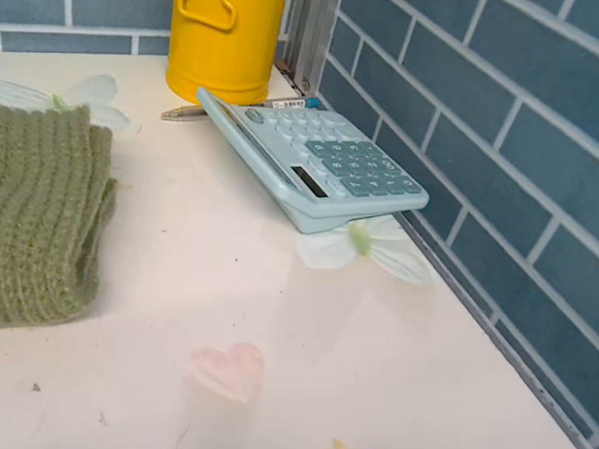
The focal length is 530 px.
So how far is the surface at x=341, y=153 from the surface at x=383, y=160?
(A) 0.035 meters
(B) 0.054 meters

(A) 0.035 meters

What's the range from the camera to the yellow pencil cup at x=228, y=11?
(A) 1.014 meters
(B) 0.404 meters
(C) 0.640 meters
(D) 1.607 meters

(B) 0.404 meters

Given the surface at x=343, y=436 and the pale-blue calculator at x=322, y=167, return the one closer to the camera.
(A) the pale-blue calculator at x=322, y=167
(B) the surface at x=343, y=436

(B) the surface at x=343, y=436

Can you tell if the surface at x=383, y=160 is more than 0.7 meters away from the camera?
(A) Yes
(B) No

(B) No

